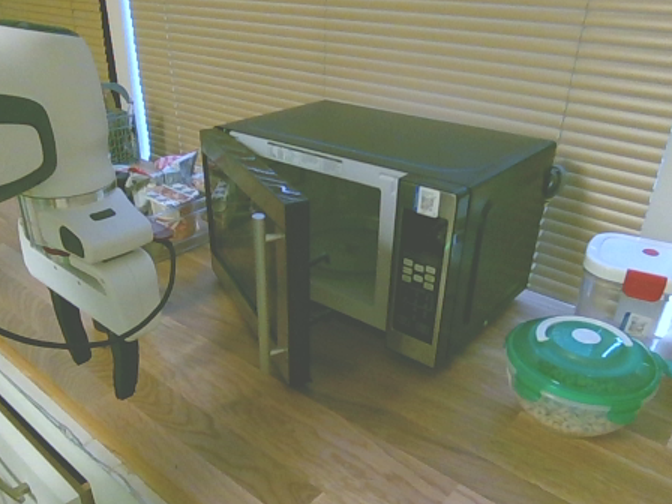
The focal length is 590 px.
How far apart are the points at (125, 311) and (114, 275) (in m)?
0.033
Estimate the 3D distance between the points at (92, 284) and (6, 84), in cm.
17.7
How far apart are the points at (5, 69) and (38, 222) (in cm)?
12.6
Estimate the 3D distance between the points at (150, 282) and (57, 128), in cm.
14.3
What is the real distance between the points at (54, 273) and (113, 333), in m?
0.091
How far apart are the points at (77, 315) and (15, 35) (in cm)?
29.0
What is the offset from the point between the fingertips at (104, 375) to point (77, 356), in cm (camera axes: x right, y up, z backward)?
-3.4, 2.0, -1.3
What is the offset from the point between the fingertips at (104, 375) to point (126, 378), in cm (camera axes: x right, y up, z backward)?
3.7, 0.2, 4.3
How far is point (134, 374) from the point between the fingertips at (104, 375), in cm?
5.8
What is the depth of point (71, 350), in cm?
64.1
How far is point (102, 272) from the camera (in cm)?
48.8
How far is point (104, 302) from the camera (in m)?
0.523
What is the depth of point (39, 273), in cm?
60.4
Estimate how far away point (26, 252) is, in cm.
60.9
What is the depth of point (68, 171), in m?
0.485
